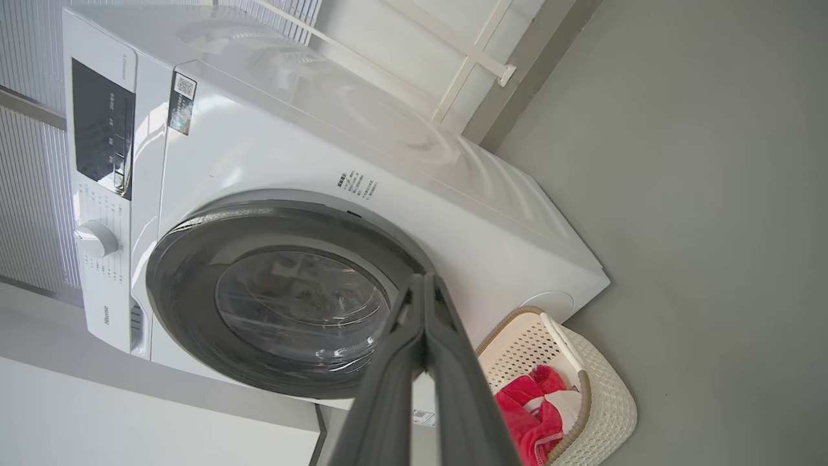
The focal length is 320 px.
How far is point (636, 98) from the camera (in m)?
0.682
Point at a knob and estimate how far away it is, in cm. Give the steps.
Position in the image: (98, 239)
Opposite edges: (88, 221), (105, 256)
Size in pixels = √((105 − 88)² + (256 − 221)²) = 39 px
True size ≈ 5.3 cm
Distance from the camera = focal length × true size ÷ size in pixels = 320 × 5.3 ÷ 39 = 43.5 cm
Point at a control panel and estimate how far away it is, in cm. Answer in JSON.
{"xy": [100, 129], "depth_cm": 36.6}
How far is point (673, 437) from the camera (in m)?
0.402
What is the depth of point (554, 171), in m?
0.855
